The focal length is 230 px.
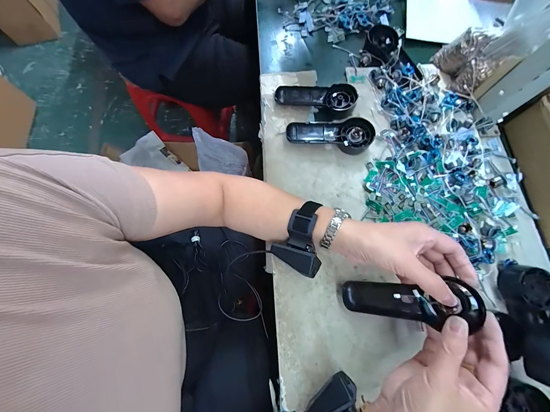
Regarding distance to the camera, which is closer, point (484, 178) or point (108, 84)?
point (484, 178)

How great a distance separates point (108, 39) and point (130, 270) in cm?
67.8

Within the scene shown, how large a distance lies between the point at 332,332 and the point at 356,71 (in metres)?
0.495

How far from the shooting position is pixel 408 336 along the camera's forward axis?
1.116 feet

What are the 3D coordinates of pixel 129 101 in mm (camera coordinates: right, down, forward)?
(-822, -594, 1319)

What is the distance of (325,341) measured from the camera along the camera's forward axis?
1.103ft

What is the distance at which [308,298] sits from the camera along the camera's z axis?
1.164 ft

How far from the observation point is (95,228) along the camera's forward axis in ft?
0.619

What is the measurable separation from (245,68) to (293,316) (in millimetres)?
759

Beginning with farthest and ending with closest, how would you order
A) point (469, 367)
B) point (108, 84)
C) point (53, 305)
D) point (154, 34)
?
point (108, 84) → point (154, 34) → point (469, 367) → point (53, 305)

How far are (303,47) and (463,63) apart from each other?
1.024 feet

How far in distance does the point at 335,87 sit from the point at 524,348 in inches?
18.63

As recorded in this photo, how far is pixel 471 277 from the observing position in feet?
0.894

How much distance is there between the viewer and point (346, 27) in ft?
1.681

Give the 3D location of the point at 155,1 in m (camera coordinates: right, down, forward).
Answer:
(-0.246, -0.423, 0.480)

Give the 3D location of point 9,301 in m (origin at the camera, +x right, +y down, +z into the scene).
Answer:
(-0.160, 0.058, 0.140)

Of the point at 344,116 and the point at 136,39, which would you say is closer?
the point at 344,116

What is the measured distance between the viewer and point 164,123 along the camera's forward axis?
1.311m

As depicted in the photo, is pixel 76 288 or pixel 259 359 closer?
pixel 76 288

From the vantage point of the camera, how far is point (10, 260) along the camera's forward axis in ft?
0.477

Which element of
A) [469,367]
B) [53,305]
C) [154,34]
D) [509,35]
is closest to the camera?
[53,305]

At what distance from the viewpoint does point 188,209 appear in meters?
0.317

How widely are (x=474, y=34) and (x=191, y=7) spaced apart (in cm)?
57.5
